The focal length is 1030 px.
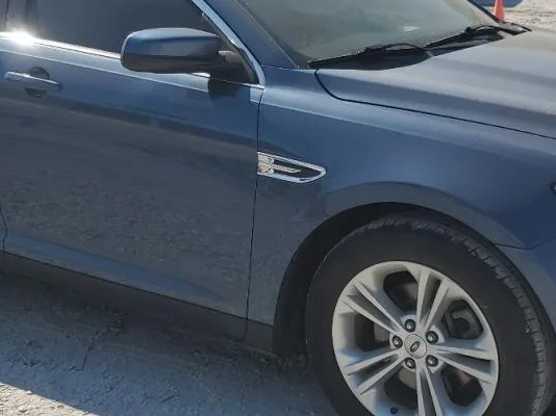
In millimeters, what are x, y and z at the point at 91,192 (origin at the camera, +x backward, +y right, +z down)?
(-3814, -694, -57)

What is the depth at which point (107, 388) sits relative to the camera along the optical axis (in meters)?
3.85

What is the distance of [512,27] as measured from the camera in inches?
173

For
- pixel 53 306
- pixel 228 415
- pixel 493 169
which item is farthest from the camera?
pixel 53 306

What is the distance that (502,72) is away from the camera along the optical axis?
351 cm

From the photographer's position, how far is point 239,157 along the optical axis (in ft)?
11.3

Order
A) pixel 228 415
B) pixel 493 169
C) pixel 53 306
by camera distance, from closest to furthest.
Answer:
pixel 493 169
pixel 228 415
pixel 53 306

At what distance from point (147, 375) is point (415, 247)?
134cm

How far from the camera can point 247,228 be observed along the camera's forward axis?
136 inches

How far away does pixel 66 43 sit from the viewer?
3910 mm

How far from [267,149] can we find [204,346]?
115cm

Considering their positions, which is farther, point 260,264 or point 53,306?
point 53,306

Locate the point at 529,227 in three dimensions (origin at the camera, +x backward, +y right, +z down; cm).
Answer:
(-296, 72, 5)

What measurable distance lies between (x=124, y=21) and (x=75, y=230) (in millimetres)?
811

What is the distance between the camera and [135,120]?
3.65m

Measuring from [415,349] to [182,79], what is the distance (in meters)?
1.22

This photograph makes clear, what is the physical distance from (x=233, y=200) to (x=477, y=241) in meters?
0.85

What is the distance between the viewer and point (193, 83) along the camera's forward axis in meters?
3.56

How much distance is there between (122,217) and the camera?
375 cm

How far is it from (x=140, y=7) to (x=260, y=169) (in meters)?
0.88

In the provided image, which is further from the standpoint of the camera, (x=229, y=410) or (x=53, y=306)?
(x=53, y=306)

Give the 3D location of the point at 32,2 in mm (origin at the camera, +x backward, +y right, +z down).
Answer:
(-4054, -974, -816)

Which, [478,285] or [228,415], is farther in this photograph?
[228,415]
